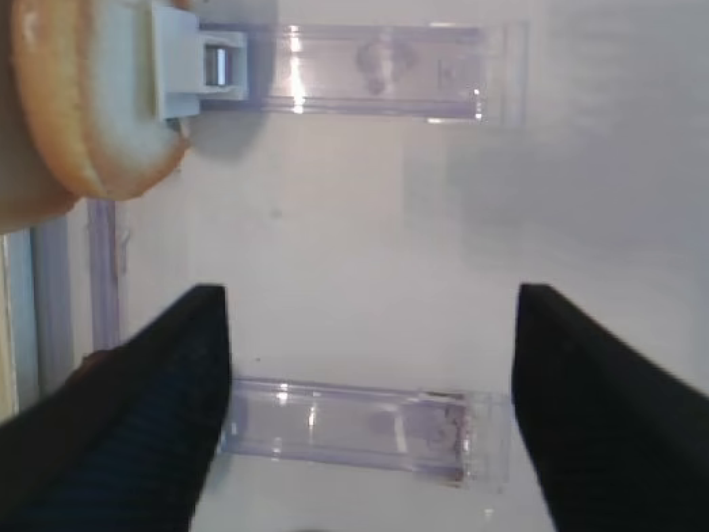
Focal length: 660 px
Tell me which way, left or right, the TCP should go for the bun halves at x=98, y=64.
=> left
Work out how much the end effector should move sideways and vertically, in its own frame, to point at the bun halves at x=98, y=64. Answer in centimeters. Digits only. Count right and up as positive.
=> [-7.5, 3.3]
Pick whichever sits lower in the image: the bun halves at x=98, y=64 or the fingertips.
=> the fingertips
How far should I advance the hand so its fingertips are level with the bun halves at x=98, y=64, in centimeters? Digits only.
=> 8.0
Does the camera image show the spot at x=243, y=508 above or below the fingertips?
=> below
